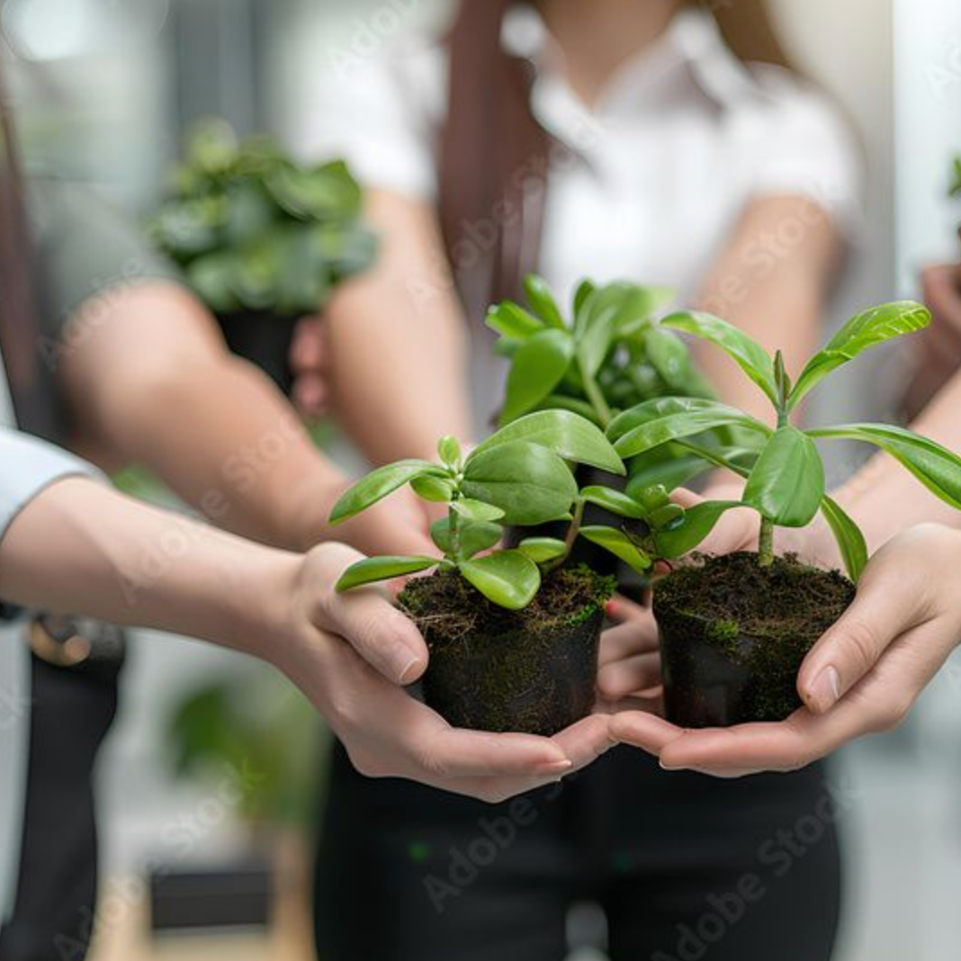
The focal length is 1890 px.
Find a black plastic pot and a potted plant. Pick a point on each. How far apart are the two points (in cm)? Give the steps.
Black plastic pot: pixel (514, 677), depth ≈ 86.5 cm
Potted plant: pixel (785, 484), depth ≈ 81.3 cm
Gap across the image ≈ 14.8 cm
Depth gap = 86.5 − 81.3 = 5.2 cm
Total distance = √(gap across the image² + depth gap²) = √(14.8² + 5.2²) = 15.7 cm
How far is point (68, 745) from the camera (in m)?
1.179
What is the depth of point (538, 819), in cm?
107.0
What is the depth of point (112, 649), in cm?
120.0
